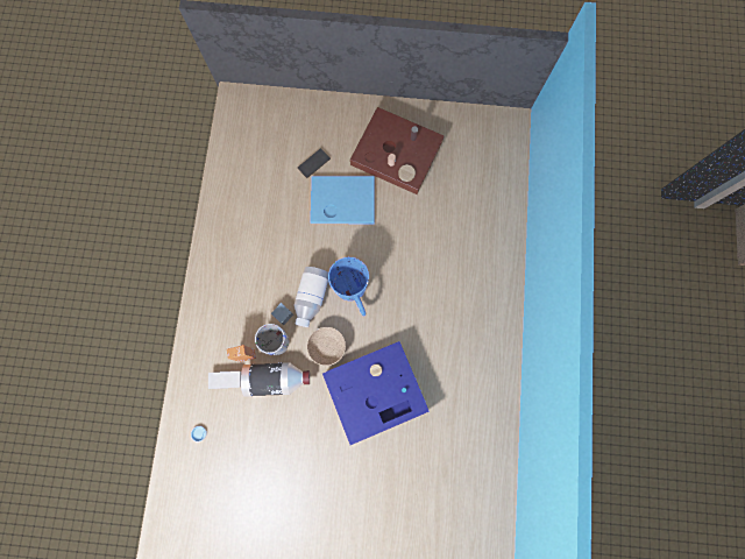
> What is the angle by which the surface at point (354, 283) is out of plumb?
90°
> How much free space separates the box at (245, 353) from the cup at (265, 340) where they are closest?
20 millimetres
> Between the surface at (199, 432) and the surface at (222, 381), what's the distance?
121 millimetres
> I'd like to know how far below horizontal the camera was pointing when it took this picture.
78°
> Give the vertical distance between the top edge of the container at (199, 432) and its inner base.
12 millimetres
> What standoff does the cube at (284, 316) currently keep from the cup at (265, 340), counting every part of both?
11 millimetres
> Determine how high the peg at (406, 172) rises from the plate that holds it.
6 millimetres
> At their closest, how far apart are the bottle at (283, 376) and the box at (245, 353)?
11 millimetres
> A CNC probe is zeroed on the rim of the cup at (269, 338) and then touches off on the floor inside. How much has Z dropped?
79 millimetres
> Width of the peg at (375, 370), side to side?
24 millimetres
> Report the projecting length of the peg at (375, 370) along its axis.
8 millimetres
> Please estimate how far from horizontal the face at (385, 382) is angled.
0°
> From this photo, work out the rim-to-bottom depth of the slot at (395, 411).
42 millimetres
